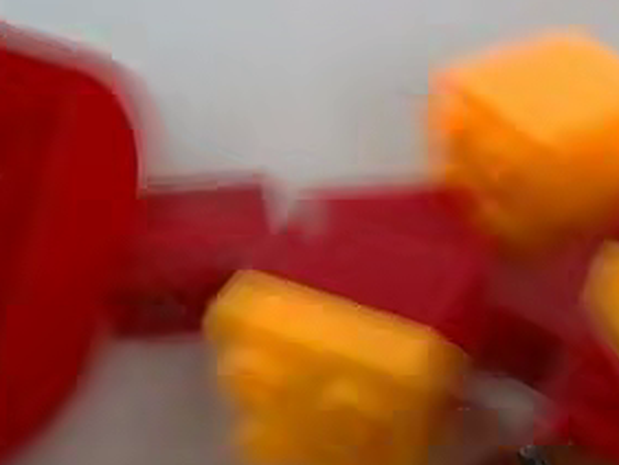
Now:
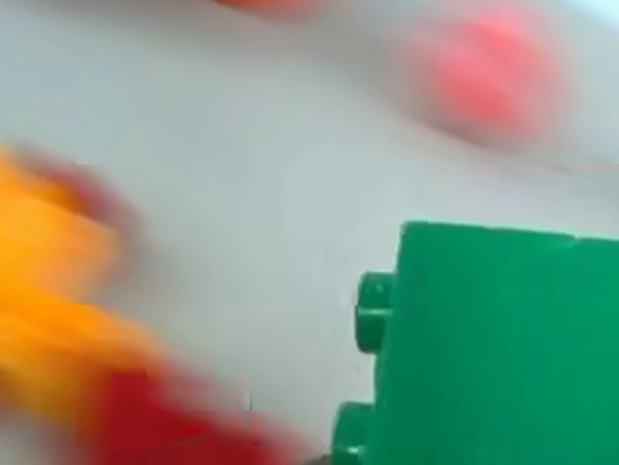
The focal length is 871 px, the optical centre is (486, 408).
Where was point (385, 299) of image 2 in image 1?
moved
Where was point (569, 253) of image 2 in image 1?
moved
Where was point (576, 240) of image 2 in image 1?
moved
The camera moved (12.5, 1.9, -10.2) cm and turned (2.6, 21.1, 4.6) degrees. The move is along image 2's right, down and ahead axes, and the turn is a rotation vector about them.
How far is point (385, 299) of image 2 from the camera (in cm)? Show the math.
Match in image 1: it moved, so can't triangulate
Depth by eye ≈ 10.0 cm
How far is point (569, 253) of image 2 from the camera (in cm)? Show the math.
Match in image 1: it moved, so can't triangulate
Depth by eye ≈ 9.8 cm
